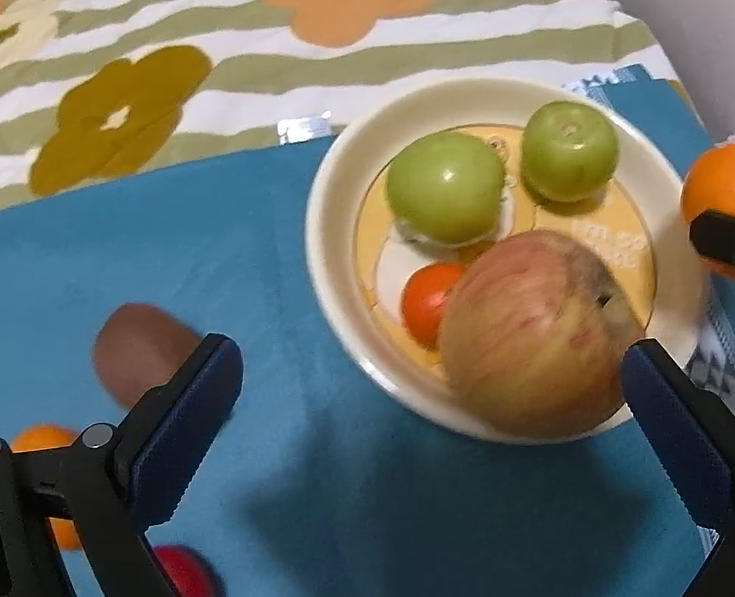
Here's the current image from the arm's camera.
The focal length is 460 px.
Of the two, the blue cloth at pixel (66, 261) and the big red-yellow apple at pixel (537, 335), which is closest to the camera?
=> big red-yellow apple
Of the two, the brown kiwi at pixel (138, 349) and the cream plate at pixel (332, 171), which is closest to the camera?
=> brown kiwi
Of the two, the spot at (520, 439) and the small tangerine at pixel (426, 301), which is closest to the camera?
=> spot at (520, 439)
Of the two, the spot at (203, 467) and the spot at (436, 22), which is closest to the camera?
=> spot at (203, 467)
